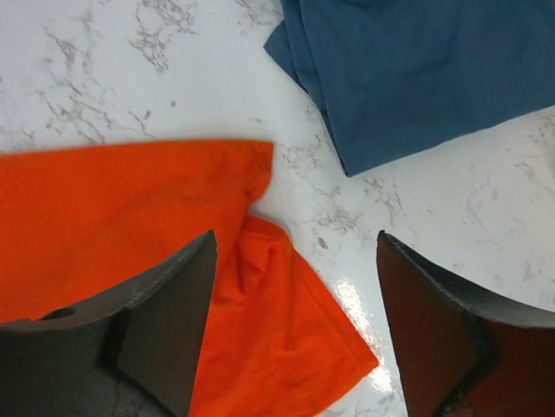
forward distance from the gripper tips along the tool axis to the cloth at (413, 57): 0.236 m
